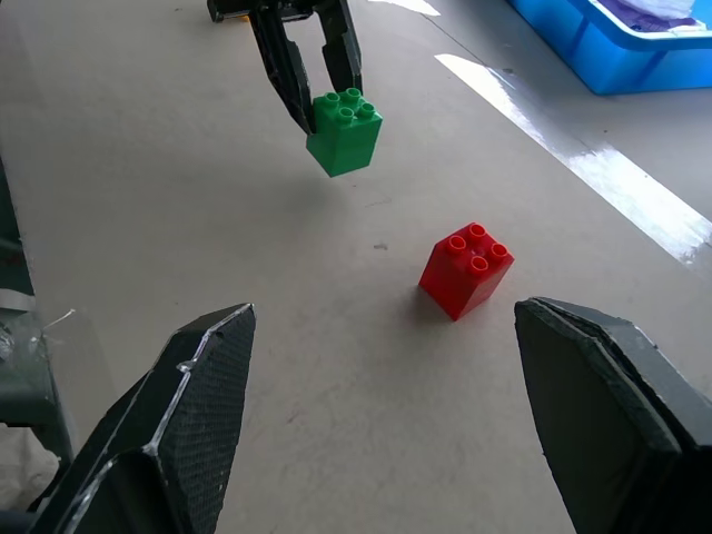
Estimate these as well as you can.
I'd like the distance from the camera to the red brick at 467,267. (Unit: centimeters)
Roughly 20.8 cm.

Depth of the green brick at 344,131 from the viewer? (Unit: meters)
Roughly 0.234 m.

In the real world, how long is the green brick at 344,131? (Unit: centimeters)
Roughly 4.9 cm.

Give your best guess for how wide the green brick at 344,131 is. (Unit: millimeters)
Roughly 35 mm.

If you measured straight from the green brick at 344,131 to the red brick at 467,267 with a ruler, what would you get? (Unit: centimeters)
Roughly 9.7 cm.

